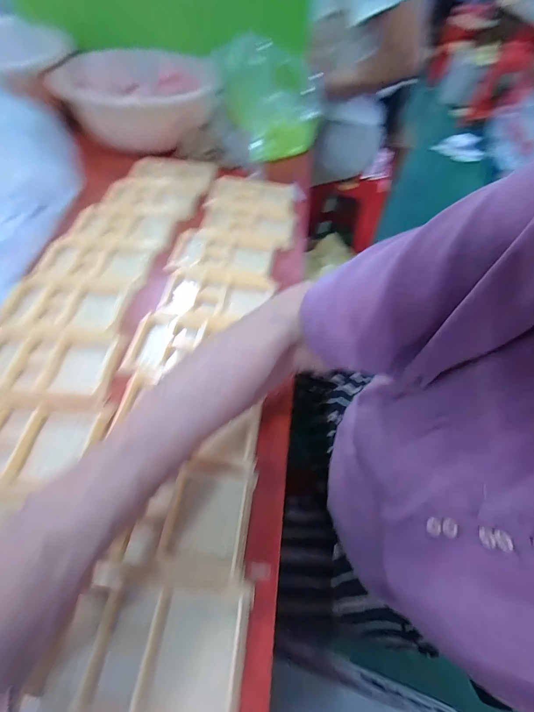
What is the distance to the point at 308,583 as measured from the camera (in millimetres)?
368

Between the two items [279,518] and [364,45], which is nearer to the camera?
[279,518]

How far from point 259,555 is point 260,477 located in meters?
0.057

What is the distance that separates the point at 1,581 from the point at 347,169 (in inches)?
51.78

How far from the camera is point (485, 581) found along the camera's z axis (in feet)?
0.686

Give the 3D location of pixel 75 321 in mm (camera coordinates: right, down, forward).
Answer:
(-219, -40, 349)

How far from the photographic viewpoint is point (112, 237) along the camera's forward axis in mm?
435

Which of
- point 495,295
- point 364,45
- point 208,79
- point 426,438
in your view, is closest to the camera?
point 495,295

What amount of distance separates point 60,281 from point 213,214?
0.774 ft

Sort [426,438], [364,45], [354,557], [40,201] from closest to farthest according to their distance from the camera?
[426,438]
[354,557]
[40,201]
[364,45]

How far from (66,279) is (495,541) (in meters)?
0.495

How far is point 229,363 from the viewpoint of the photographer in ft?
0.693

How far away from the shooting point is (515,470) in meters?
0.179

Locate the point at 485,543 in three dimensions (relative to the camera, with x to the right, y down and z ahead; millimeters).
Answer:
(157, 135, 220)

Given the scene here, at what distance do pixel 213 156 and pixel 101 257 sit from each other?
0.989 feet

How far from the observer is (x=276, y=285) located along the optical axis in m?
0.403

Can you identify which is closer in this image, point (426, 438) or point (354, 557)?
point (426, 438)

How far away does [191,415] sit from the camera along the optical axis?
7.95 inches

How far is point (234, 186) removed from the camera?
0.516 meters

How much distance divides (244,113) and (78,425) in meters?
0.631

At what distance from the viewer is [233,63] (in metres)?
0.511

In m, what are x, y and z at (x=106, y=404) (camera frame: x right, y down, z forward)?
(-0.157, 0.047, 0.298)
